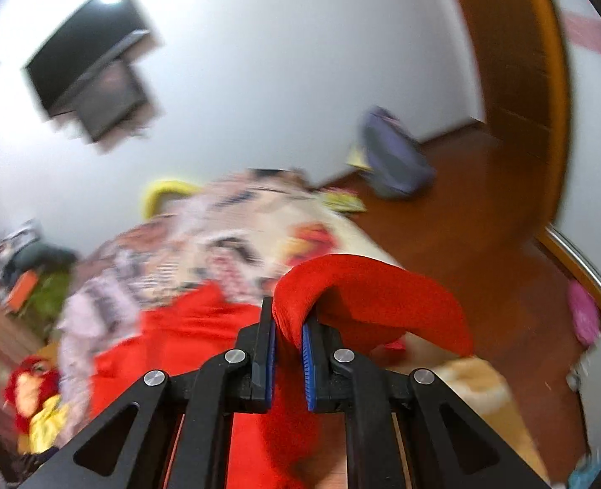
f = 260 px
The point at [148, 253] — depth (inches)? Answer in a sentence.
From the lens, the point at [148, 253] is about 24.7 inches away.

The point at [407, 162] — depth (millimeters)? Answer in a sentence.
Looking through the camera, the point at [407, 162] is about 1169 millimeters away.

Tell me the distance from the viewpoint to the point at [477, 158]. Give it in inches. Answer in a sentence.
In camera coordinates, the point at [477, 158] has a depth of 49.0 inches.

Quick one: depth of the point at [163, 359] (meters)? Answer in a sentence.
The range from the camera to the point at [163, 359] is 0.333 meters.

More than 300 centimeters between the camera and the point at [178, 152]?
no

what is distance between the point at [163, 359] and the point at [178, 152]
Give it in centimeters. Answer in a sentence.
The segment joining the point at [163, 359] and the point at [178, 152] has a length of 116.6 centimeters.

